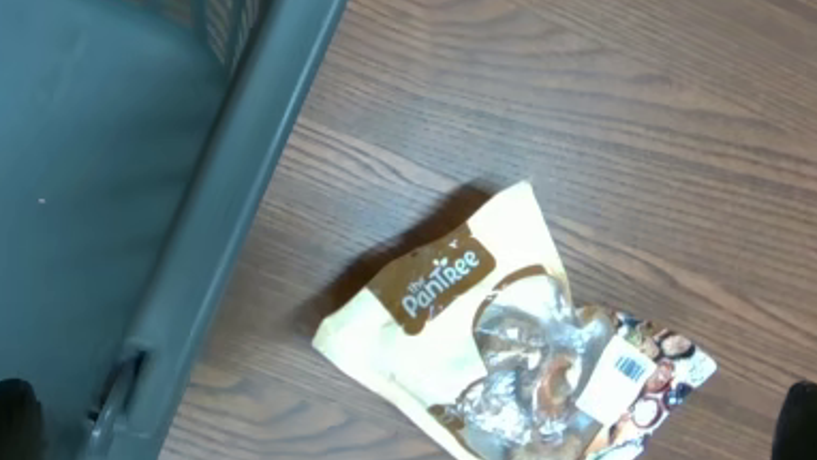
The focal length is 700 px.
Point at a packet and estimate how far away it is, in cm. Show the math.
Location: (535, 379)
Endpoints: (410, 255), (636, 455)
Size in the image = sqrt((636 - 410)**2 + (455 - 255)**2) = 302 px
Actual size ~ 19.4 cm
Distance = focal length * actual size / size in the image = 700 * 19.4 / 302 = 45.0 cm
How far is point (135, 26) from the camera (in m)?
0.405
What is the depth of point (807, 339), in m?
0.481
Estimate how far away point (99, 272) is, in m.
0.398
